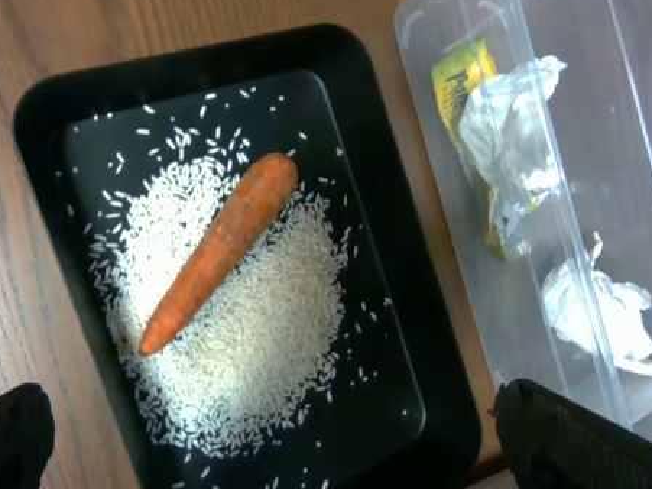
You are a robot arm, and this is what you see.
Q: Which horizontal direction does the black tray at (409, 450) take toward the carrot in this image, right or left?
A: left
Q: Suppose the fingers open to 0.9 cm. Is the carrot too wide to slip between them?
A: yep
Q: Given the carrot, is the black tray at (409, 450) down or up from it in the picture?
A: down
